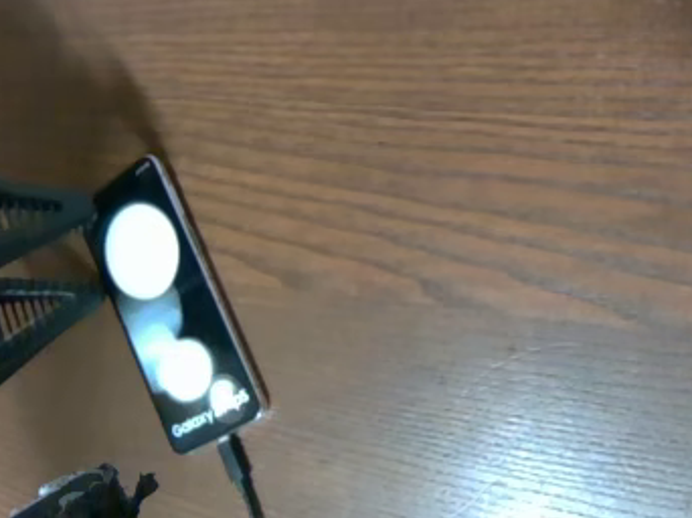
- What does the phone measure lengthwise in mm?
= 162
